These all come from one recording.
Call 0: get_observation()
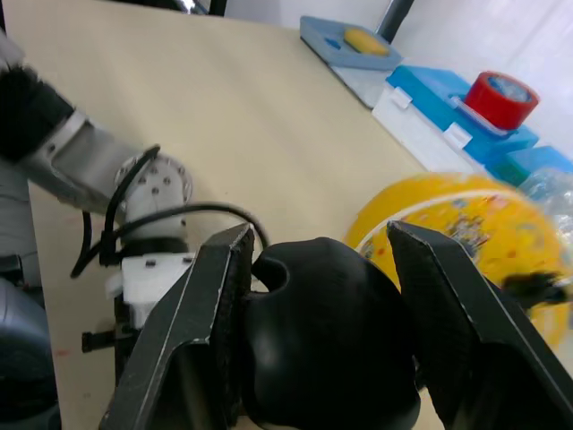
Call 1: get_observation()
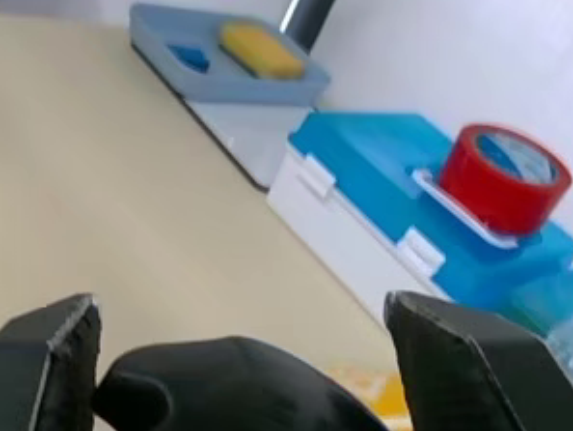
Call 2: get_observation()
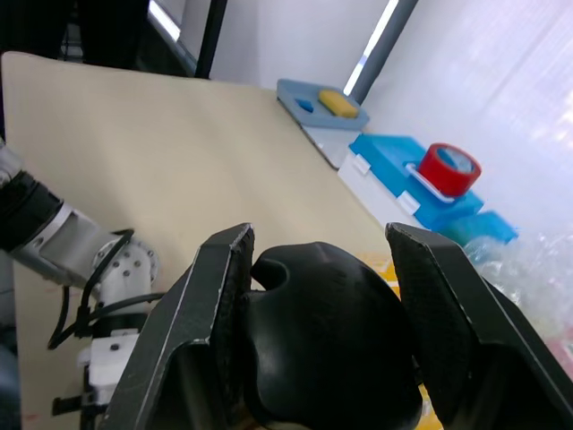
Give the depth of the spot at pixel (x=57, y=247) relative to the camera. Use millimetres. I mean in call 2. approximately 293 mm
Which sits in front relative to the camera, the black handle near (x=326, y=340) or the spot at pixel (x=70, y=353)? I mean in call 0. the black handle near (x=326, y=340)
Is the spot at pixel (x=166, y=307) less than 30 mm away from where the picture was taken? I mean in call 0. no
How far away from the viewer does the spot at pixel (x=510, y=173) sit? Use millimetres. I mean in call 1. approximately 673 mm
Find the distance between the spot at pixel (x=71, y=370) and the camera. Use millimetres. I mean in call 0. approximately 241 mm
